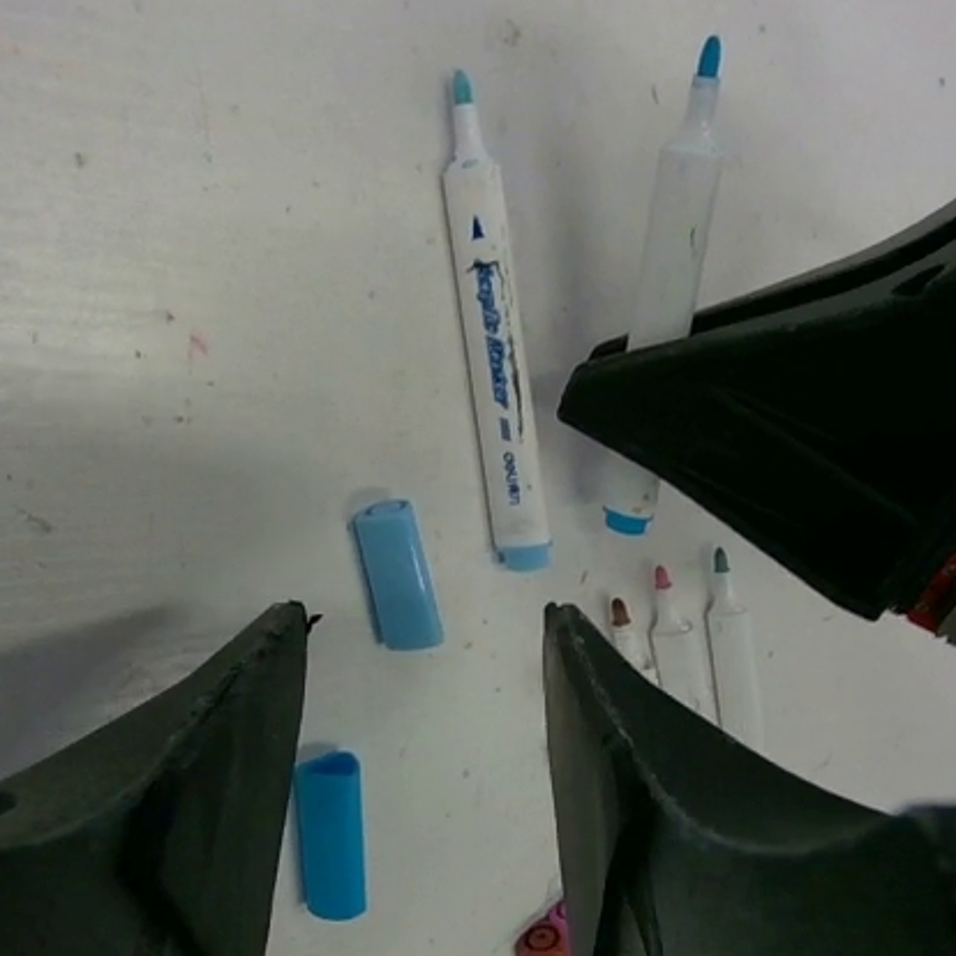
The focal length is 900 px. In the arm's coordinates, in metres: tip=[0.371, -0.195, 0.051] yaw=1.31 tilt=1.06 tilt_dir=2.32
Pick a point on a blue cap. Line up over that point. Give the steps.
Blue cap: pixel (400, 573)
Where the gripper would land: (305, 596)
Gap right in the image ≈ 0.019 m
Gap up in the image ≈ 0.004 m
Image right, in the arm's axes = (cos(yaw), sin(yaw)) = (cos(1.31), sin(1.31)) = (0.258, 0.966)
Image up, in the arm's axes = (-sin(yaw), cos(yaw)) = (-0.966, 0.258)
Move = gap right * image right + gap up * image up = 0.019 * (0.258, 0.966) + 0.004 * (-0.966, 0.258) = (0.001, 0.019) m
New position = tip + move = (0.371, -0.195) + (0.001, 0.019) = (0.372, -0.176) m
Distance to move = sqrt(0.001^2 + 0.019^2) = 0.019 m
Lined up already (within 0.02 m)? 0.019 < 0.02, so yes
